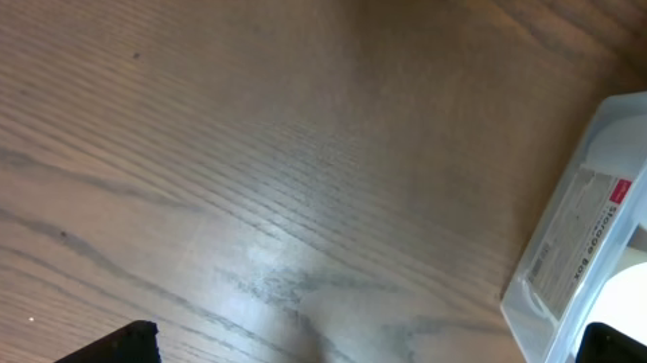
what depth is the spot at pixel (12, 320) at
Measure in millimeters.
321
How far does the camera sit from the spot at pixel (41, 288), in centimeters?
31.5
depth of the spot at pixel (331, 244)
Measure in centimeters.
29.5
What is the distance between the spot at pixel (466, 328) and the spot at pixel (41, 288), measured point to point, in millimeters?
297
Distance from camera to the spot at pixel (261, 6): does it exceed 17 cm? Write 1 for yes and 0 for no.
1
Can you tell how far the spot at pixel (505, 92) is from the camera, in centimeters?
26.7
